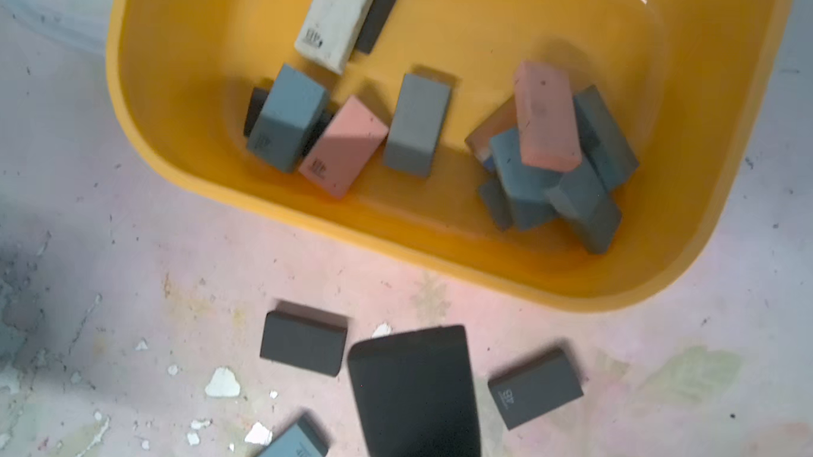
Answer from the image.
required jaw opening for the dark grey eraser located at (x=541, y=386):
26 mm.
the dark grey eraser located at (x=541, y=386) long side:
45 mm.
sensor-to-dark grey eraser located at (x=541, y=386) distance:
213 mm.
